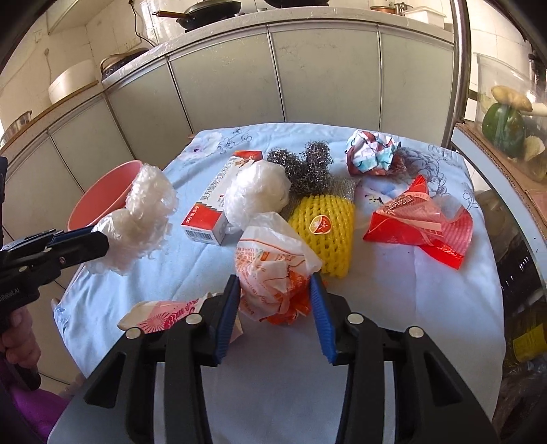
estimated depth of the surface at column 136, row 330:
6.3 cm.
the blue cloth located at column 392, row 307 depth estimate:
13.2 cm.
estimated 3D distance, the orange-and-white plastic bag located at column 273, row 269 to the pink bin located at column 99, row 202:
52.1 cm.
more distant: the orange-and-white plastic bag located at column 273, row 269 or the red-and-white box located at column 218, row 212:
The red-and-white box.
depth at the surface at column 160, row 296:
17.0 cm.
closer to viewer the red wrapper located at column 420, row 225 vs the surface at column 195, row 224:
The red wrapper located at column 420, row 225.
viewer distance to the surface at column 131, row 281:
18.4 cm.
